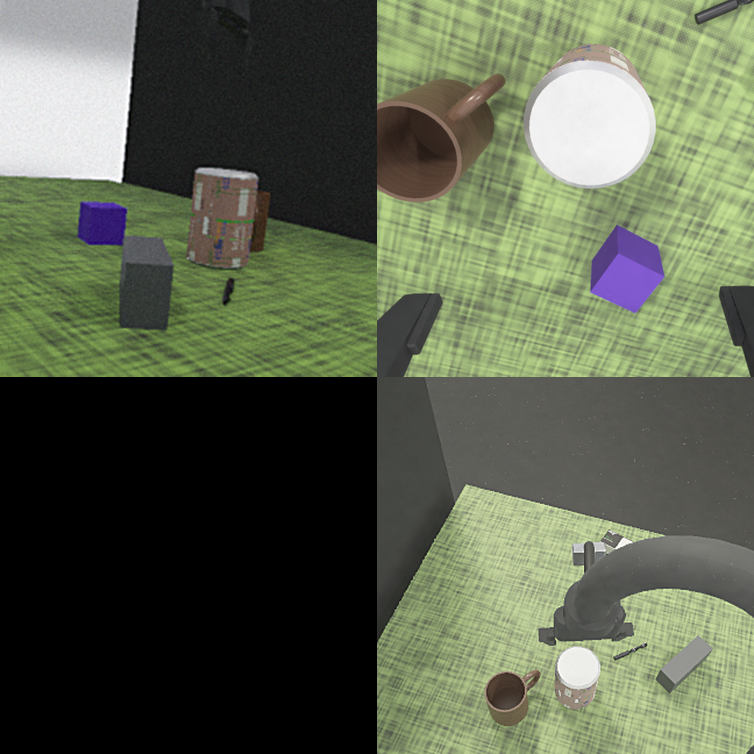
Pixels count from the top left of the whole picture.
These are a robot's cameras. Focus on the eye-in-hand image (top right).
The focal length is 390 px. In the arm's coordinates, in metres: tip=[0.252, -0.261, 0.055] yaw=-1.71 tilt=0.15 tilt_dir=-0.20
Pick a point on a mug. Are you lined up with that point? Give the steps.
Mug: at (419, 142)
Spot straight below the gripper: (593, 151)
Gap right in the picture ≈ -0.148 m
Gap up in the picture ≈ -0.026 m, after correcting for the viewing angle (in raw pixels, the point is above the landing spot)
Picture right, in the arm's axes = (cos(yaw), sin(yaw)) = (cos(-1.71), sin(-1.71)) = (-0.139, -0.990)
Picture up, in the arm's axes = (-sin(yaw), cos(yaw)) = (0.990, -0.139)
Move = gap right × picture right + gap up × picture up = -0.148 × (-0.139, -0.990) + (-0.026) × (0.990, -0.139) = (-0.005, 0.150) m
Goal = tip + move = (0.252, -0.261) + (-0.005, 0.150) = (0.247, -0.111) m
Length of the move = √((-0.005)² + 0.150²) = 0.150 m
Lined up (within 0.02 m)? 0.150 ≥ 0.02, so no
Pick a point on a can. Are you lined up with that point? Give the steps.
Can: at (590, 118)
Spot straight below the gripper: (593, 151)
Gap right in the picture ≈ -0.001 m
Gap up in the picture ≈ 0.020 m
Picture right, in the arm's axes = (cos(yaw), sin(yaw)) = (cos(-1.71), sin(-1.71)) = (-0.139, -0.990)
Picture up, in the arm's axes = (-sin(yaw), cos(yaw)) = (0.990, -0.139)
Move = gap right × picture right + gap up × picture up = -0.001 × (-0.139, -0.990) + 0.020 × (0.990, -0.139) = (0.020, -0.002) m
Goal = tip + move = (0.252, -0.261) + (0.020, -0.002) = (0.272, -0.263) m
Length of the move = √(0.020² + (-0.002)²) = 0.02010 m
Lined up (within 0.02 m)? 0.02010 ≥ 0.02, so no
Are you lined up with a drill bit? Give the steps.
Drill bit: at (739, 1)
Spot straight below the gripper: (593, 151)
Gap right in the picture ≈ 0.107 m
Gap up in the picture ≈ 0.078 m
Picture right, in the arm's axes = (cos(yaw), sin(yaw)) = (cos(-1.71), sin(-1.71)) = (-0.139, -0.990)
Picture up, in the arm's axes = (-sin(yaw), cos(yaw)) = (0.990, -0.139)
Move = gap right × picture right + gap up × picture up = 0.107 × (-0.139, -0.990) + 0.078 × (0.990, -0.139) = (0.062, -0.117) m
Goal = tip + move = (0.252, -0.261) + (0.062, -0.117) = (0.314, -0.378) m
Length of the move = √(0.062² + (-0.117)²) = 0.132 m
Lined up (within 0.02 m)? 0.132 ≥ 0.02, so no
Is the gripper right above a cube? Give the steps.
Cube: at (626, 269)
Spot straight below the gripper: (593, 151)
Gap right in the picture ≈ 0.021 m
Gap up in the picture ≈ -0.128 m
Picture right, in the arm's axes = (cos(yaw), sin(yaw)) = (cos(-1.71), sin(-1.71)) = (-0.139, -0.990)
Picture up, in the arm's axes = (-sin(yaw), cos(yaw)) = (0.990, -0.139)
Move = gap right × picture right + gap up × picture up = 0.021 × (-0.139, -0.990) + (-0.128) × (0.990, -0.139) = (-0.130, -0.003) m
Goal = tip + move = (0.252, -0.261) + (-0.130, -0.003) = (0.122, -0.264) m
Length of the move = √((-0.130)² + (-0.003)²) = 0.130 m
Lined up (within 0.02 m)? 0.130 ≥ 0.02, so no
